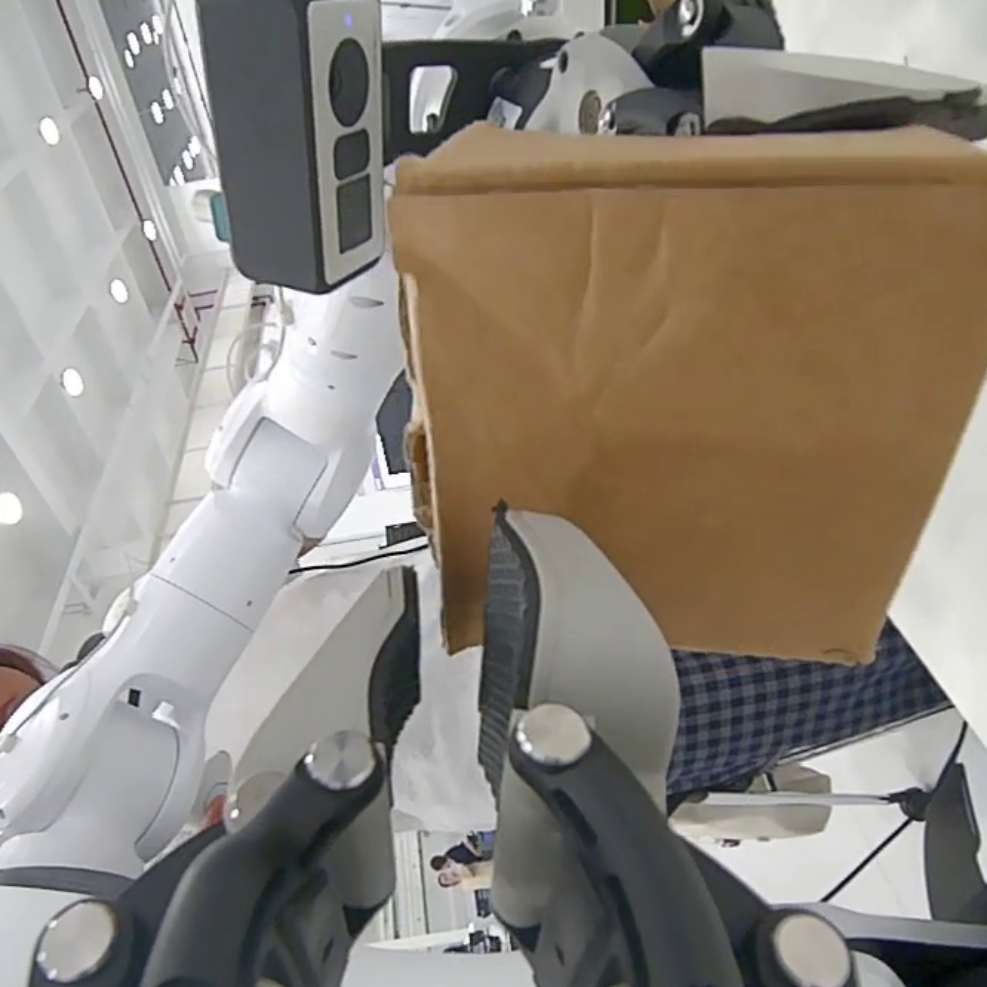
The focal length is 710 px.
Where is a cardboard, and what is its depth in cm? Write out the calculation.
Location: (726, 356)
Edge pixels: (415, 390), (975, 396)
Span in pixels = √((975 - 415)² + (396 - 390)²) = 560 px
Physical span ≈ 8.9 cm
Distance = focal length × physical span / span in pixels = 710 × 8.9 / 560 = 11.3 cm
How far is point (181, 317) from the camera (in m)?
6.787
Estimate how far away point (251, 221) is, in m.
0.173
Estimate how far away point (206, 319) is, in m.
6.819
